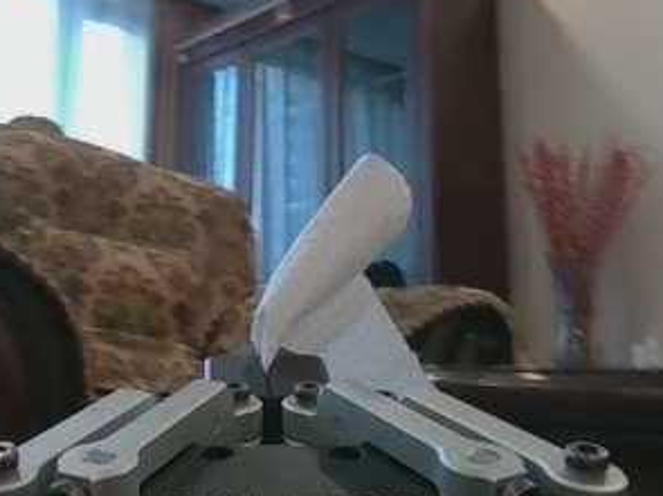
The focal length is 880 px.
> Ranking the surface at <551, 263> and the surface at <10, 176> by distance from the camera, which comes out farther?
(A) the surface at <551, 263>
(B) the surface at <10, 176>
A
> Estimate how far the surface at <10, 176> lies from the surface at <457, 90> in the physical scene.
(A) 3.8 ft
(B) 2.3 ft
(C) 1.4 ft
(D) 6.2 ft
D
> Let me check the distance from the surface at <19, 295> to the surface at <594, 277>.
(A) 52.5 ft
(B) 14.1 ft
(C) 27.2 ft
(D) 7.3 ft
D
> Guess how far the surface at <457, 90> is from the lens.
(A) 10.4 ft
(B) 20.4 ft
A
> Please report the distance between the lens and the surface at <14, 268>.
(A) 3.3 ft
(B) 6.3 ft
A
